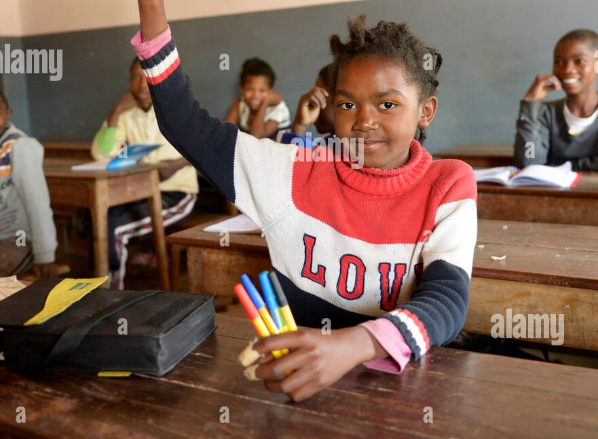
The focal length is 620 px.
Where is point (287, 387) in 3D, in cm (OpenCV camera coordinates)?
(-1, 21, 78)

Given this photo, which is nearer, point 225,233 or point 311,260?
point 311,260

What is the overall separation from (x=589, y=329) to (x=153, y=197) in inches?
96.1

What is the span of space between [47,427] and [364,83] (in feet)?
2.54

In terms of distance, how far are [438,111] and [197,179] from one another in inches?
65.3

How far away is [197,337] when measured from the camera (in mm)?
1017

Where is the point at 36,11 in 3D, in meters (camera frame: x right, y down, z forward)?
(-2.33, -1.86, 5.54)

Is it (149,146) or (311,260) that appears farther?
(149,146)

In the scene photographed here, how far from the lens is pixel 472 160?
325 centimetres

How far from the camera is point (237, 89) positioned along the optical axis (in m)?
4.62

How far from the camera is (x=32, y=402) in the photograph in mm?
857

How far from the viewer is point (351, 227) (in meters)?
1.18

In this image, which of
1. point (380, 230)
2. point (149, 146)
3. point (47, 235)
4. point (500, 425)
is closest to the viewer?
point (500, 425)

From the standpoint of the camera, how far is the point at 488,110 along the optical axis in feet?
12.3

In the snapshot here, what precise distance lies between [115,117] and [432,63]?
9.82 ft

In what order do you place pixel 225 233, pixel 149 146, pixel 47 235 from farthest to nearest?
pixel 149 146 > pixel 47 235 > pixel 225 233

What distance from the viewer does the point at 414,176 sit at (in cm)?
119

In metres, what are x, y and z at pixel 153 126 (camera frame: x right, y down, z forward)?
(-0.89, -0.57, 3.83)

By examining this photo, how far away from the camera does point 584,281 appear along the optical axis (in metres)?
1.27

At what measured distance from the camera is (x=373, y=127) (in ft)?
3.85

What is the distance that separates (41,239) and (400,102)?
1.86 m

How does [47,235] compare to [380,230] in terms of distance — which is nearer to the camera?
[380,230]

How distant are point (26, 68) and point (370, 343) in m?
5.82
